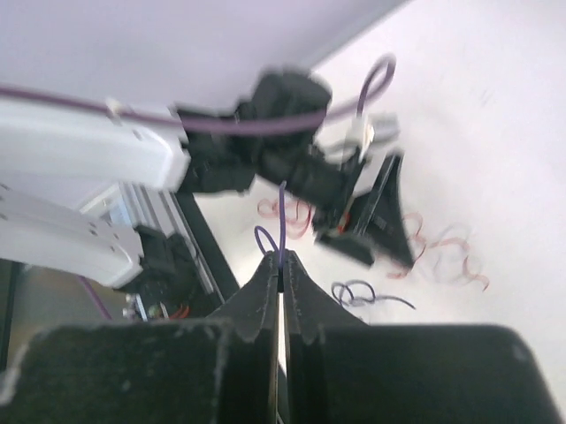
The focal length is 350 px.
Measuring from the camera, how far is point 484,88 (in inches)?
20.69

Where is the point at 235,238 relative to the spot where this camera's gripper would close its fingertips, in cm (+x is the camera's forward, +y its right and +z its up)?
(41.1, -7.7, -1.7)

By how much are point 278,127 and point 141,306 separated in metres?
0.407

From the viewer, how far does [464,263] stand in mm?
432

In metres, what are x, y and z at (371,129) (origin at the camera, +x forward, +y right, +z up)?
(0.393, 0.100, 0.100)

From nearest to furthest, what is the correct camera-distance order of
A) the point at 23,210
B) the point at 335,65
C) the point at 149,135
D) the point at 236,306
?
the point at 236,306, the point at 149,135, the point at 23,210, the point at 335,65

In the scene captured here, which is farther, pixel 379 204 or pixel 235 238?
pixel 235 238

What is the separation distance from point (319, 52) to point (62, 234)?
60.1 cm

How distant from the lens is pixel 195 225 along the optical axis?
1.966ft

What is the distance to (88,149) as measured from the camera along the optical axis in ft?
0.851

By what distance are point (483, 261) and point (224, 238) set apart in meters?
0.375

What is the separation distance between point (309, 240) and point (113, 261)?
0.866 feet

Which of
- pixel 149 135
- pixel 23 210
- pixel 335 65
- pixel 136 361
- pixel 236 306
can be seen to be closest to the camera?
pixel 136 361

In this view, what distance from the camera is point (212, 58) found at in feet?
2.054

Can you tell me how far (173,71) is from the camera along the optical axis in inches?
23.99

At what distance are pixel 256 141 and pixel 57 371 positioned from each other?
12.08 inches

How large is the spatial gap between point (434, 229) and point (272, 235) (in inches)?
9.19

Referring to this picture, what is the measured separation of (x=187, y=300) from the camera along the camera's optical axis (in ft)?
1.725

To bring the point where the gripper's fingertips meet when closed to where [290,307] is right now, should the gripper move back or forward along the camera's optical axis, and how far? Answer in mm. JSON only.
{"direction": "back", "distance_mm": 64}

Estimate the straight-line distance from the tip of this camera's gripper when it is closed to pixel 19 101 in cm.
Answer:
21.8

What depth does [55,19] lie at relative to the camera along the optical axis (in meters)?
0.472

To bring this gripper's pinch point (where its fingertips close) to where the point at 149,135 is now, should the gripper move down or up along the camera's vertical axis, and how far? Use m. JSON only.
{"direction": "up", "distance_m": 0.084}

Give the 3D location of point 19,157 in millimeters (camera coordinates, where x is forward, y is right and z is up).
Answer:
(241, -187, 42)

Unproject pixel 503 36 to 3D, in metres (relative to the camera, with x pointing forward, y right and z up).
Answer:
(0.554, 0.356, 0.292)

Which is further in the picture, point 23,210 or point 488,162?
point 488,162

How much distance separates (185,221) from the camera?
607 mm

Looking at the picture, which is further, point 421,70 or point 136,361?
point 421,70
